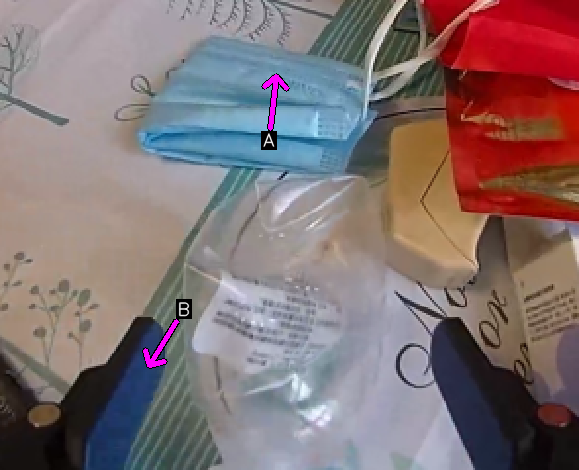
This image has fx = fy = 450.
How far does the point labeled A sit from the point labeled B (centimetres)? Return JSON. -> {"result_cm": 12.0}
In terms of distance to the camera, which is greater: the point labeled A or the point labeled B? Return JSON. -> {"result": "point labeled A"}
